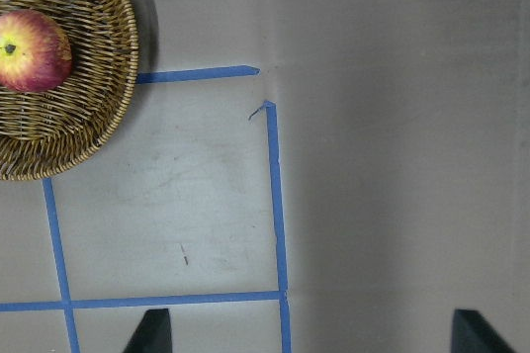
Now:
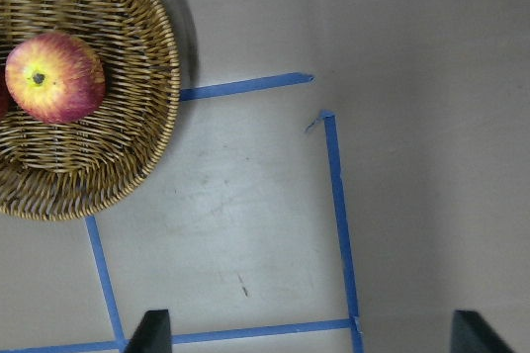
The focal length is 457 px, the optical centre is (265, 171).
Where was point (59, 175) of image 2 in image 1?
[22, 142]
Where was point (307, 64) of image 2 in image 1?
[253, 59]
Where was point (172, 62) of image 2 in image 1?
[132, 45]
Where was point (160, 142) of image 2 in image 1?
[116, 116]
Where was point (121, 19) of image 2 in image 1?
[91, 5]
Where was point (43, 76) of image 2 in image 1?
[14, 47]
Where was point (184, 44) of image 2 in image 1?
[147, 32]
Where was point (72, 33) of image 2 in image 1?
[46, 14]
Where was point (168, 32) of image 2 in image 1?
[131, 18]
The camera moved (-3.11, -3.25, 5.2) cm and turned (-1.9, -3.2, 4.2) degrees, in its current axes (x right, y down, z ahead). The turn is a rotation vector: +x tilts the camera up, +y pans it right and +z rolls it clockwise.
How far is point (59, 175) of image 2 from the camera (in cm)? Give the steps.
In image 1: (22, 142)
Lens distortion: small
With the camera's turn undone = (22, 142) rotated by (1.9, 3.2, -4.2) degrees = (51, 144)
Parallax in y = 144 - 175 = -31 px
Pixels from centre = 144 - 171 = -27 px
Depth = (focal length * move down - pixels from centre * move ahead) / parallax = (457 * (-3.25) - (-27) * 5.2) / (-31) = (-1485.25 - (-140.4)) / (-31) = -1344.85 / (-31) = 43.4 cm
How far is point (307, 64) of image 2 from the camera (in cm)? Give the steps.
In image 1: (253, 59)
Lens distortion: small
With the camera's turn undone = (253, 59) rotated by (1.9, 3.2, -4.2) degrees = (270, 43)
Parallax in x = 270 - 307 = -37 px
Pixels from centre = 270 - 265 = 5 px
Depth = (focal length * move right - pixels from centre * move ahead) / parallax = (457 * (-3.11) - 5 * 5.2) / (-37) = (-1421.27 - 26) / (-37) = -1447.27 / (-37) = 39.1 cm
